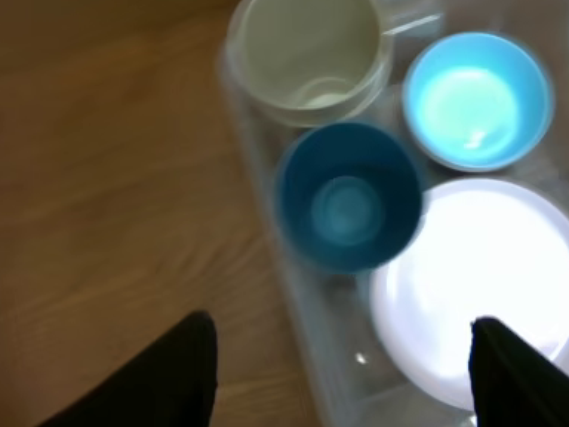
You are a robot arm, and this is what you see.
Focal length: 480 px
If the white cup at (x=307, y=37) started tipping sideways toward the separate blue cup at (x=479, y=89), which side of the white cup at (x=307, y=37), right or left as the camera sees it, would need a brace?
[a] left
[b] right
[b] right
If the frame were rotated by one half-turn, where would the white cup at (x=307, y=37) sit relative to the separate blue cup at (x=479, y=89), right or left?
[a] left
[b] right
[b] right
